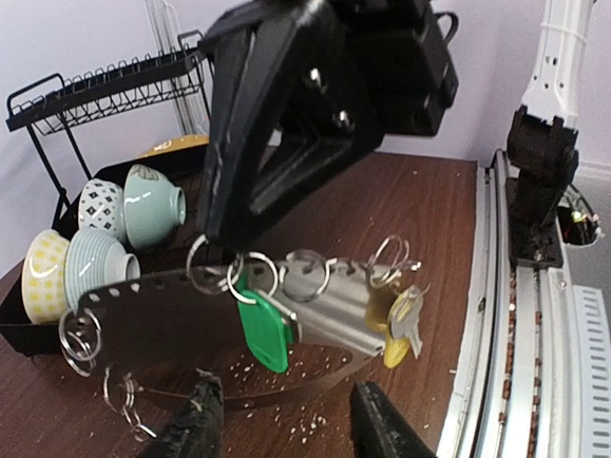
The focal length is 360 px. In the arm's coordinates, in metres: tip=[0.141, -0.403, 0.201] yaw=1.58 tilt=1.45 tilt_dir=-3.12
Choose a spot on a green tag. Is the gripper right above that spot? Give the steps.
Green tag: pixel (267, 334)
Spot straight below the gripper: below the picture
Offset right in the picture ~ -0.009 m
Offset up in the picture ~ 0.033 m
Picture right, in the arm's axes = (cos(yaw), sin(yaw)) = (cos(1.58), sin(1.58)) = (-0.009, 1.000)
Picture up, in the arm's axes = (-sin(yaw), cos(yaw)) = (-1.000, -0.009)
Move = offset right * picture right + offset up * picture up = -0.009 * (-0.009, 1.000) + 0.033 * (-1.000, -0.009) = (-0.033, -0.009) m
New position = tip + move = (0.141, -0.403) + (-0.033, -0.009) = (0.108, -0.412) m
Distance to move = sqrt((-0.033)**2 + (-0.009)**2) = 0.034 m
Lined up (within 0.02 m)? 0.034 >= 0.02, so no
